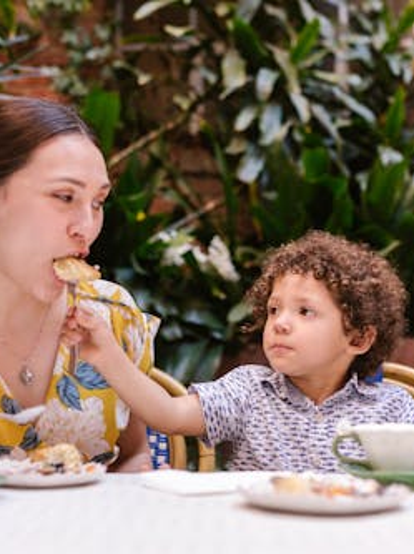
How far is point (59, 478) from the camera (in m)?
1.18
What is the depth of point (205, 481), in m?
1.20
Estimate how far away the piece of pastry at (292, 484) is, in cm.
97.1
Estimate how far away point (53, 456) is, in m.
1.25
